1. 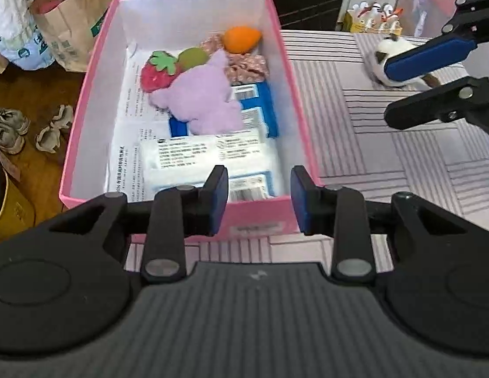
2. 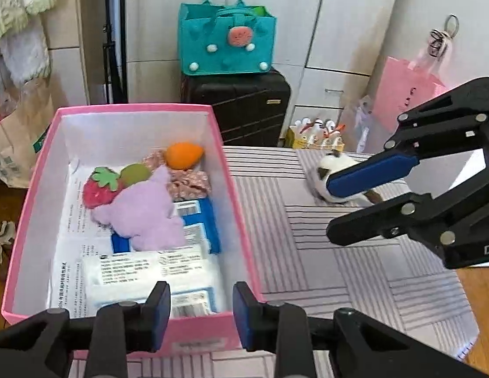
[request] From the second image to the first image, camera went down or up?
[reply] down
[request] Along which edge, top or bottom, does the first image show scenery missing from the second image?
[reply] bottom
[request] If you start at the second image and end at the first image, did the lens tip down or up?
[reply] down
